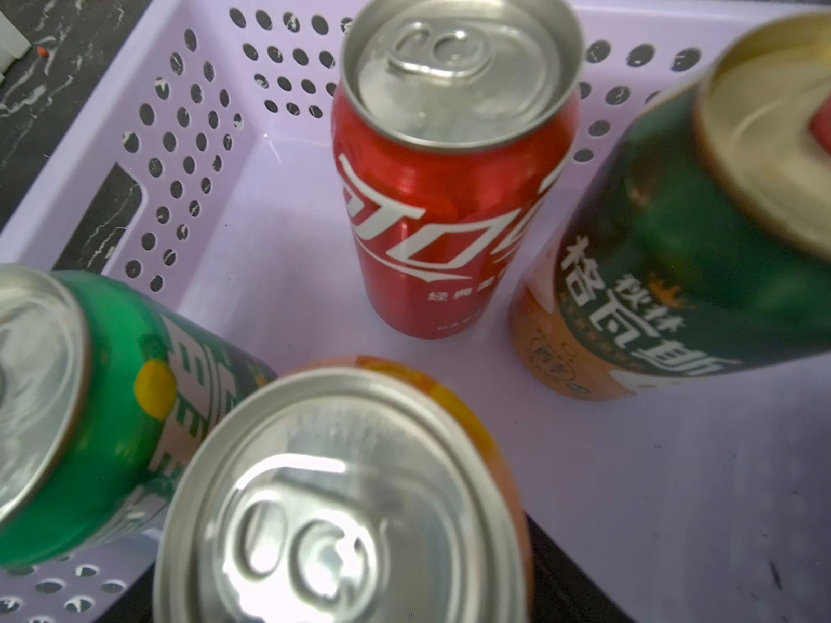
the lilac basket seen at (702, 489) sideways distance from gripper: 0.14 meters right
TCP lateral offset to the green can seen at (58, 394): 0.06 meters left
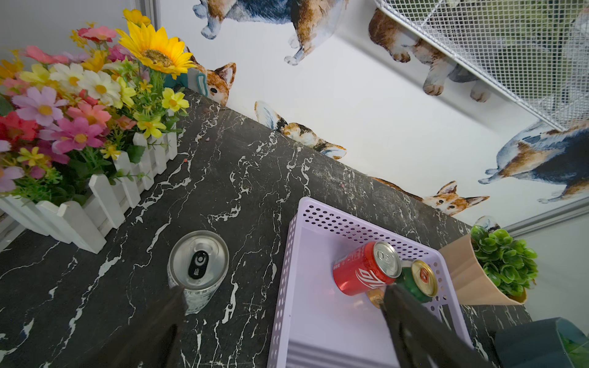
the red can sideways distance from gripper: 0.13 meters right
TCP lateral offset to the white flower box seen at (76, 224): 0.23 meters left
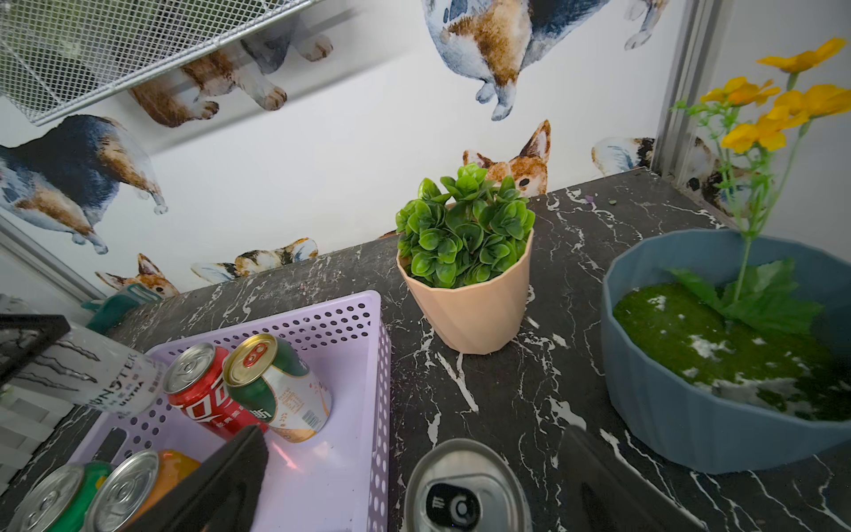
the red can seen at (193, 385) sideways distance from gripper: 0.21 meters left
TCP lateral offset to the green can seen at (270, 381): 0.13 meters left
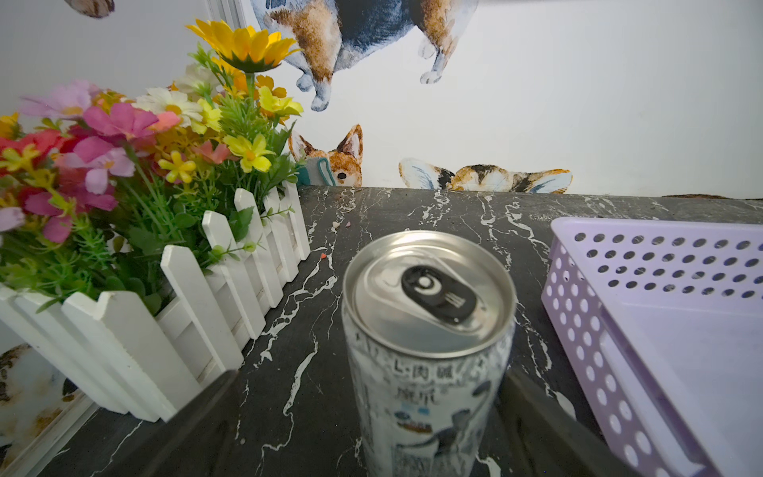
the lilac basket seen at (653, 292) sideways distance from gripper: 0.25 meters right
